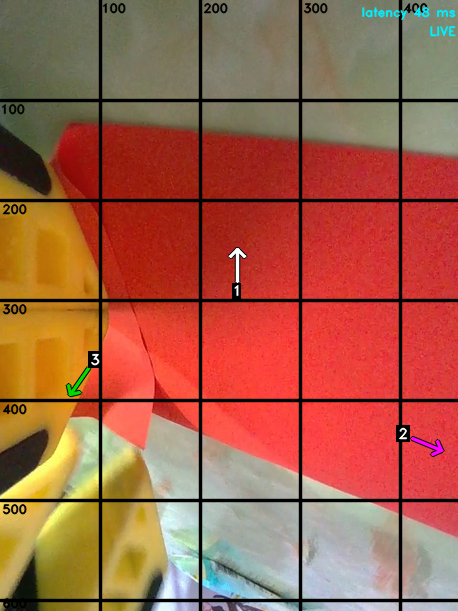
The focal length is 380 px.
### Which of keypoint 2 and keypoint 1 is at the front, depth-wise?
keypoint 1

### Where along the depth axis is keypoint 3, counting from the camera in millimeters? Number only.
71

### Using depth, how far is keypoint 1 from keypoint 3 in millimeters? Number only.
42

